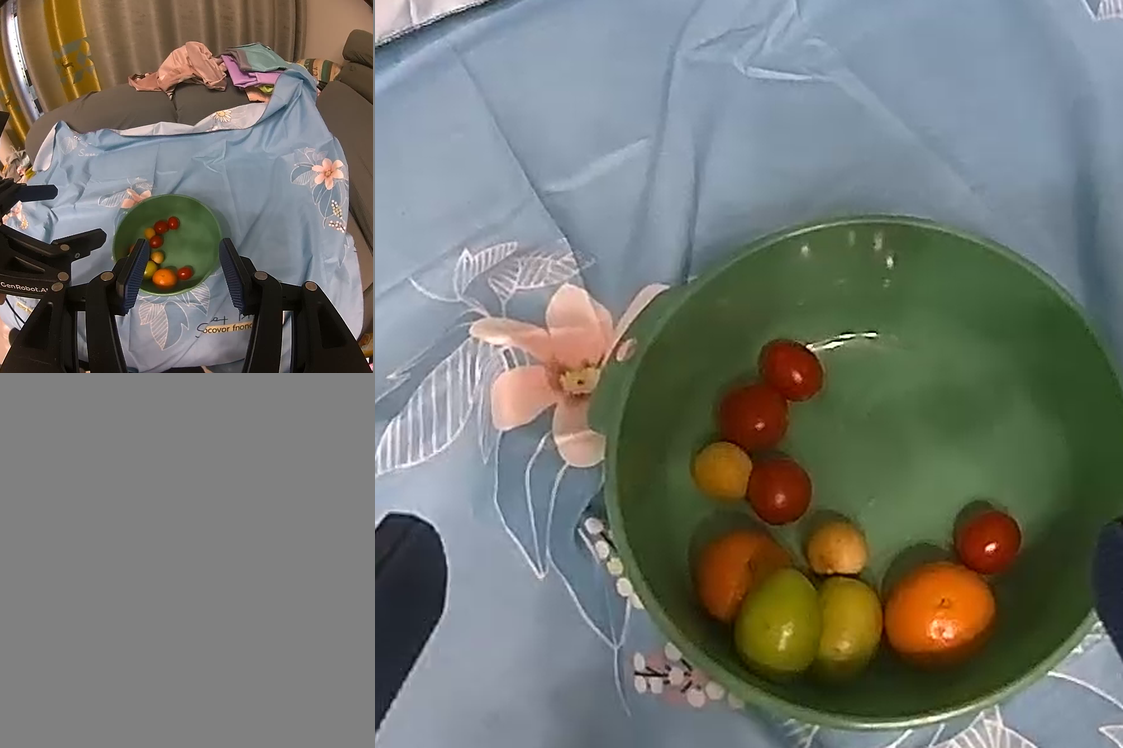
### What is the depth value of pixel column 1041, row 558 in inches? Number only.
12.4

### Give me the range from the camera to pixel column 465, row 551. (in inches) Number only.
13.8

### Please tell me whether the light blue floral cloth near column 775, row 107 or pixel column 497, row 482 is farther from the camera.
light blue floral cloth near column 775, row 107

### What distance separates pixel column 976, row 7 from the green bowl near column 1053, row 359 in inches? Number only.
12.3

### In three-dimensional space, how far apart are the light blue floral cloth near column 775, row 107 and pixel column 732, row 410 in inches? Number only.
8.2

### Is the green bowl near column 1053, row 359 at less than 8 inches from the camera?
no

